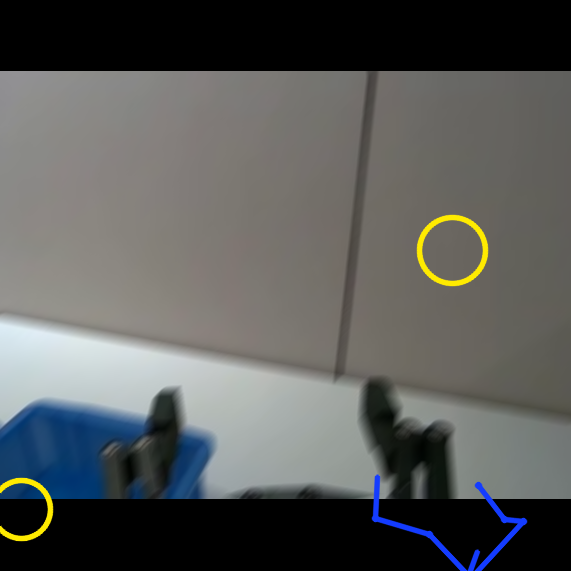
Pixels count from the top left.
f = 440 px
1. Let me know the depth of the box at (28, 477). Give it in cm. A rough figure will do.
37 centimeters.
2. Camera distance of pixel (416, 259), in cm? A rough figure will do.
50 centimeters.
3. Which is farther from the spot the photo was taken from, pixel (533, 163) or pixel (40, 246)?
Pixel (40, 246).
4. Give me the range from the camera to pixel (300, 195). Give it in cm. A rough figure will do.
51 centimeters.
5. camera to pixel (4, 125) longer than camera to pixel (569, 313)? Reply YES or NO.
YES.
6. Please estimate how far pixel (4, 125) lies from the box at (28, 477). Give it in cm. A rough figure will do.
46 centimeters.
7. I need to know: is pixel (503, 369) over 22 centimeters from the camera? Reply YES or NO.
YES.
